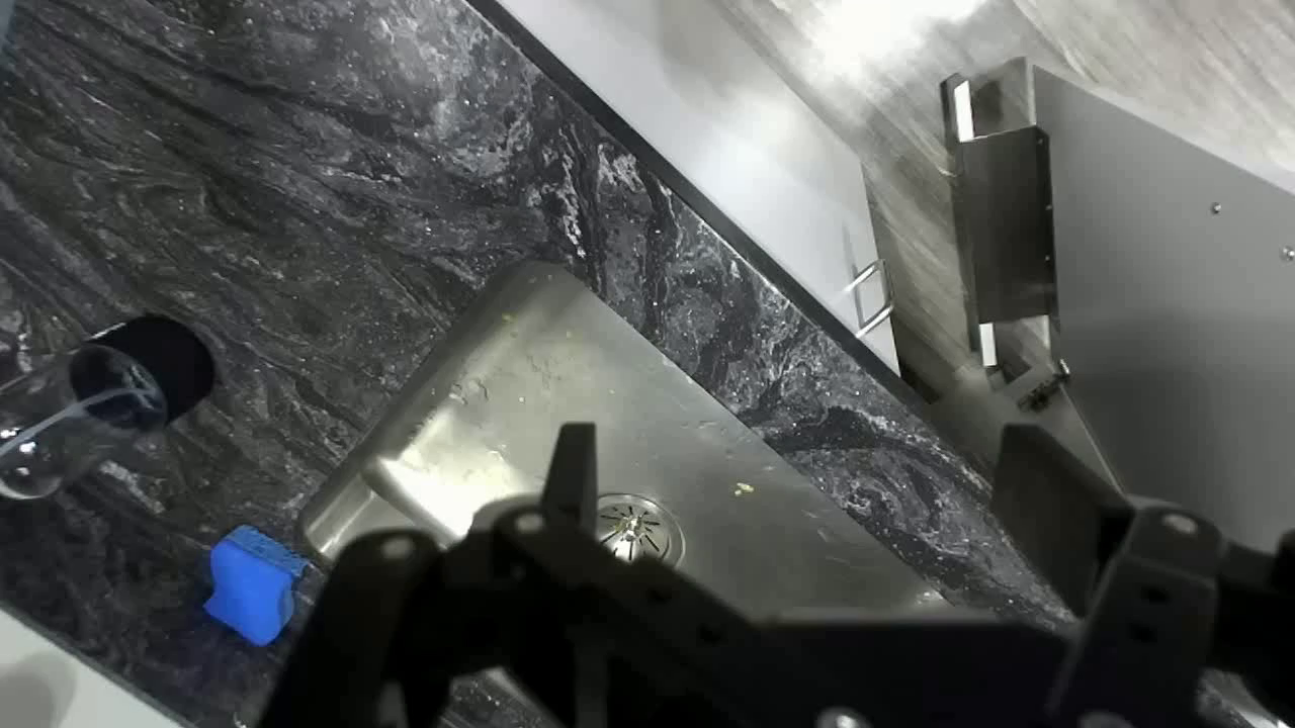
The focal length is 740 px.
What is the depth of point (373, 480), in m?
0.744
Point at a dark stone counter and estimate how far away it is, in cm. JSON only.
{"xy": [405, 152], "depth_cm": 46.4}
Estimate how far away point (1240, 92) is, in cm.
109.4
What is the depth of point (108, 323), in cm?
56.5
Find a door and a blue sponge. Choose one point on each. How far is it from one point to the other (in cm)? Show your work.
Door: at (1184, 304), depth ≈ 65.3 cm
Blue sponge: at (254, 586), depth ≈ 65.5 cm
Gap across the image ≈ 85.5 cm
Depth gap = 65.5 − 65.3 = 0.2 cm
Total distance = √(gap across the image² + depth gap²) = √(85.5² + 0.2²) = 85.5 cm
